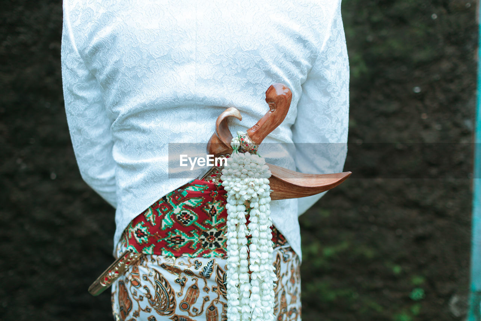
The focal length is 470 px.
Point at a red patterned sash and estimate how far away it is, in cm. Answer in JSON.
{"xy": [185, 224], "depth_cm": 81.8}
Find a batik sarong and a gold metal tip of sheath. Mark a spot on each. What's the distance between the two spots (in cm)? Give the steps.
Batik sarong: pixel (191, 262), depth: about 83.0 cm
Gold metal tip of sheath: pixel (114, 272), depth: about 87.7 cm
Difference in the image plane: about 15.0 cm
Depth difference = 87.7 - 83.0 = 4.7 cm
Total distance = sqrt(difference in the image plane^2 + depth difference^2) = sqrt(15.0^2 + 4.7^2) = 15.7 cm
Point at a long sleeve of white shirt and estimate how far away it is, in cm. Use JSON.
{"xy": [87, 121], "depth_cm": 93.2}
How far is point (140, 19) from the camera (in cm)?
76.5
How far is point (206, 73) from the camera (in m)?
0.775
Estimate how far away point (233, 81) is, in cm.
78.1
